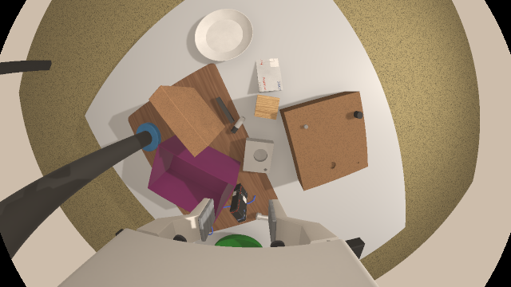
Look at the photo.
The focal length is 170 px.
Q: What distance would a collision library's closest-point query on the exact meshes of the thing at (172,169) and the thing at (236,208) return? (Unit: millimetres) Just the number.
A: 19
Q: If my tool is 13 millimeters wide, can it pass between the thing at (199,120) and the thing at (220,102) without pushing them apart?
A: Yep
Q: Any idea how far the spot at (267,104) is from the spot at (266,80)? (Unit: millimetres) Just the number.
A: 71
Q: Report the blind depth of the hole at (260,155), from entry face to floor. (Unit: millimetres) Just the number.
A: 12
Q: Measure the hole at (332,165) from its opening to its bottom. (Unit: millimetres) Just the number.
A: 6
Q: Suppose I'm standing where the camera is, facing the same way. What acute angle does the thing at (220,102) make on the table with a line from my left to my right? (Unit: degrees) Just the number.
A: 59
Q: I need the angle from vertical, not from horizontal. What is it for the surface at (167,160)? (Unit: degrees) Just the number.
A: 0
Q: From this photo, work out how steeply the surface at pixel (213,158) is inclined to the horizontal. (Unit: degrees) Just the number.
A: 90
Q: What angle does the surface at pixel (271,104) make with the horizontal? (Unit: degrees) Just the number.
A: 0
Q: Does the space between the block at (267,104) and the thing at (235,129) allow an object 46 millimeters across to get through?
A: Nope
